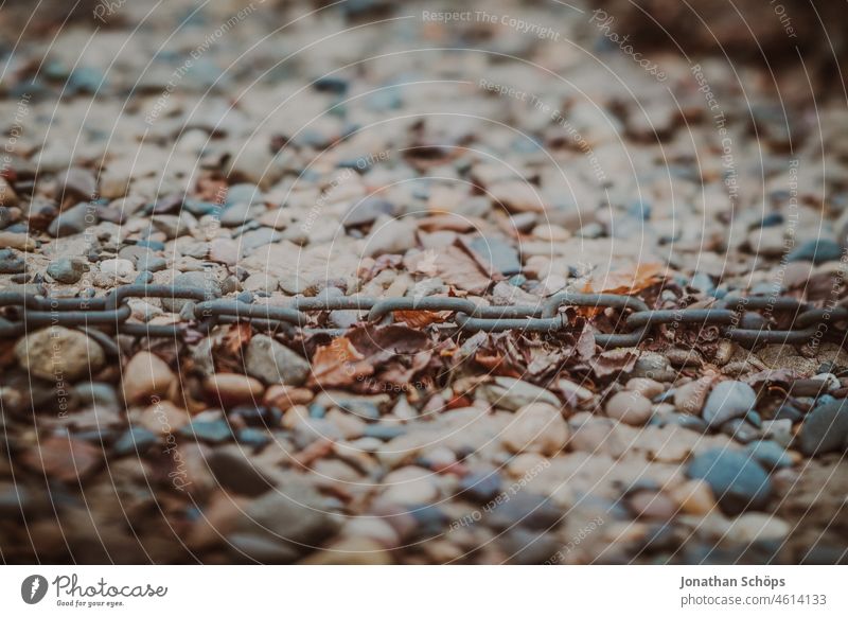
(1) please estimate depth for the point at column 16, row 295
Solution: Around 41.4 cm.
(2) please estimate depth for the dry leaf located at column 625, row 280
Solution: Around 44.4 cm.
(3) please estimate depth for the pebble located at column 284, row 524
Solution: Around 39.5 cm.
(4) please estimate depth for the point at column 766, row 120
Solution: Around 46.2 cm.
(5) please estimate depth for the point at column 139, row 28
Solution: Around 45.3 cm.
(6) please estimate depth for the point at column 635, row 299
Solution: Around 43.1 cm.
